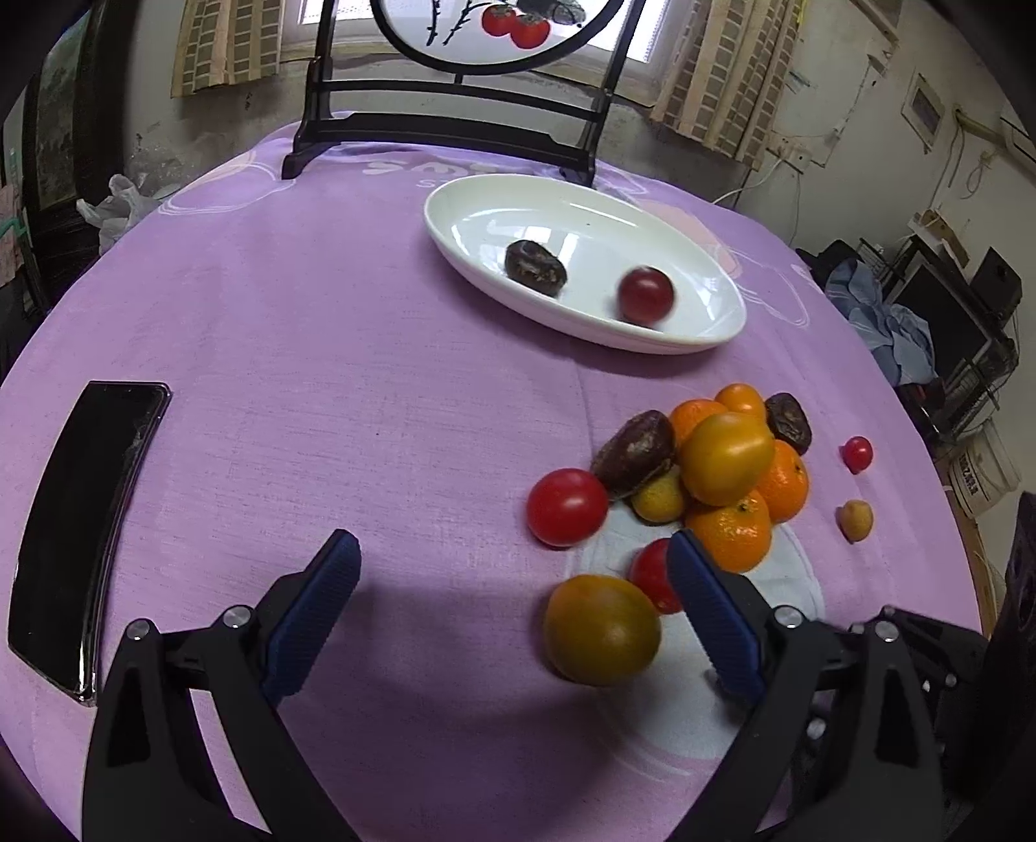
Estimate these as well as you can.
(1) If the red fruit at (566, 507) and the dark fruit at (645, 291) swapped places, would the red fruit at (566, 507) look bigger to the camera afterward? Answer in JSON.
Solution: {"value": "no"}
(2) Would the red fruit at (566, 507) take up more of the picture if it were relocated to the dark fruit at (645, 291)'s position? Answer in JSON.
Solution: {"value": "no"}
